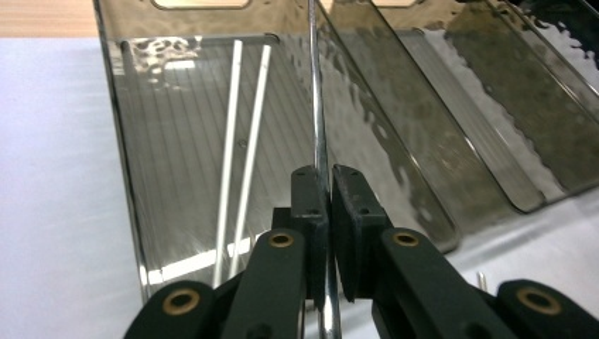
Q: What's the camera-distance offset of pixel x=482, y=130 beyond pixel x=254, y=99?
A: Roughly 0.060 m.
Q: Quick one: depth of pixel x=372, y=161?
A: Roughly 0.219 m.
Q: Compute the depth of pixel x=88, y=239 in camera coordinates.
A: Roughly 0.187 m.
